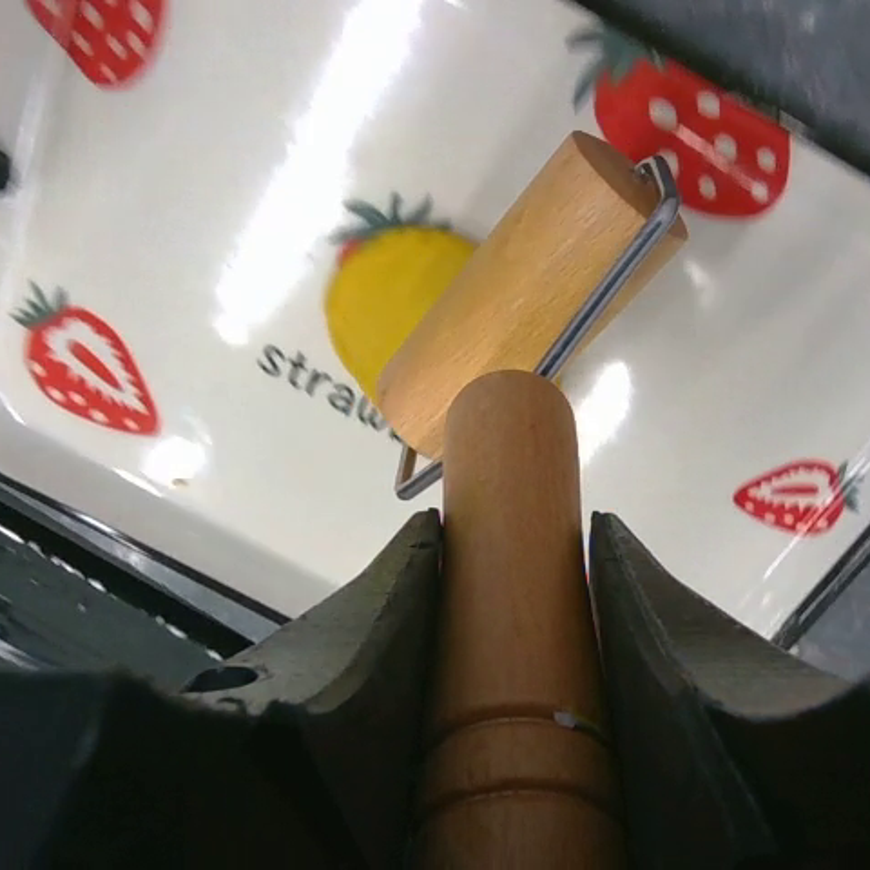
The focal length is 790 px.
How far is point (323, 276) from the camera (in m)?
0.281
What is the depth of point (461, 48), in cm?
24.4
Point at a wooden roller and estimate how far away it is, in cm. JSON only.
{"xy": [566, 231], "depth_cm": 17.8}
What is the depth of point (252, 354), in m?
0.297
